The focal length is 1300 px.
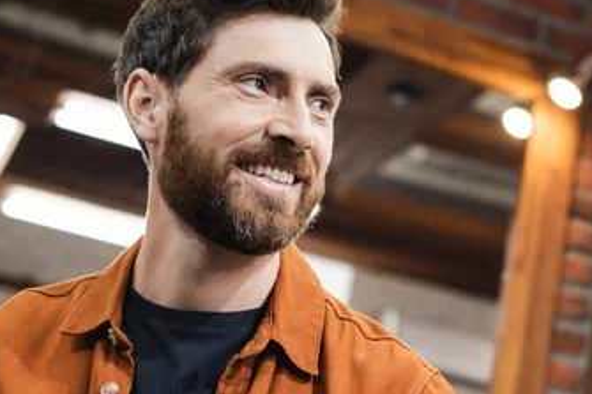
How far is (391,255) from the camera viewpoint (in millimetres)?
6763

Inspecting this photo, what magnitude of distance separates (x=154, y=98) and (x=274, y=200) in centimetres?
28

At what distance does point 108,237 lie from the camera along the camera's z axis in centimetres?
810

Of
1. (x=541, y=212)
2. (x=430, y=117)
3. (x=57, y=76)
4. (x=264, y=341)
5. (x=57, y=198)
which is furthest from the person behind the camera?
(x=57, y=198)

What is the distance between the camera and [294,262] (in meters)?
1.58

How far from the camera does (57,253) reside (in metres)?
8.05

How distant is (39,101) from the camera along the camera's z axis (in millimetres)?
5213

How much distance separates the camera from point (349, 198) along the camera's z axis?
20.4 feet

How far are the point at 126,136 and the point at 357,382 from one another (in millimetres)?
4354

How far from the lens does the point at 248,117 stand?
148cm

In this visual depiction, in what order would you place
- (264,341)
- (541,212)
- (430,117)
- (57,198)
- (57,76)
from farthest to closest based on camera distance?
(57,198) → (57,76) → (430,117) → (541,212) → (264,341)

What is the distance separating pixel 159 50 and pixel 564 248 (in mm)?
1939

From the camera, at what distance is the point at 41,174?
651 cm

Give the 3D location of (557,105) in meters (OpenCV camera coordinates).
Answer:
(0.69, -0.24, 3.41)

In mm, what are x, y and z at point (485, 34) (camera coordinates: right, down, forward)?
(488, -419, 3358)

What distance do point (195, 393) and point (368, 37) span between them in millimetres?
1965

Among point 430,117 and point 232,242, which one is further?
point 430,117

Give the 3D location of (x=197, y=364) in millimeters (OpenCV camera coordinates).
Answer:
(-113, 192, 1484)

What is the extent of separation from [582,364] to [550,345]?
4.0 inches

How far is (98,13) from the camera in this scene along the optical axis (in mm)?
4520

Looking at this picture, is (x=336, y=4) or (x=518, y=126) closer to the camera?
(x=336, y=4)

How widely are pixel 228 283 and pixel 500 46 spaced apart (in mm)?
2027

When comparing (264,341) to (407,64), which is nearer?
(264,341)
